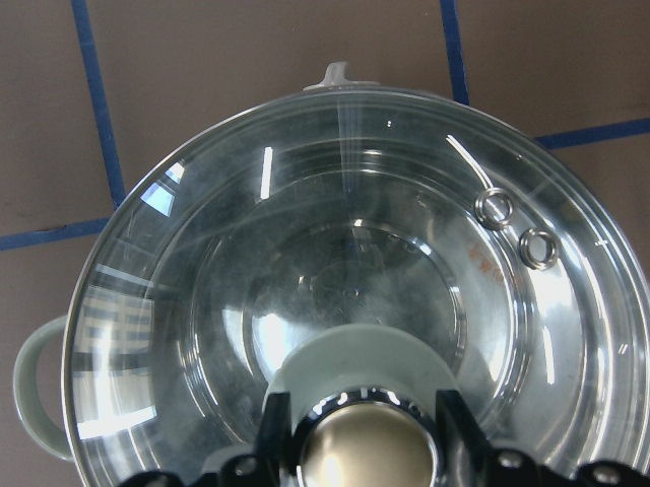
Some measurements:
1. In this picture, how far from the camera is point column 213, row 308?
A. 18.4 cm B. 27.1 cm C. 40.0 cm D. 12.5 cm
B. 27.1 cm
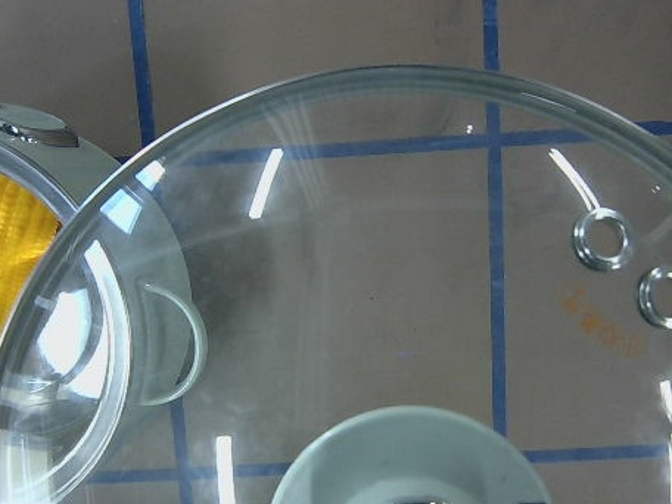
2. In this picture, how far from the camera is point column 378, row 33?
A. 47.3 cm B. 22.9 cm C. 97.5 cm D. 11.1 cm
A. 47.3 cm
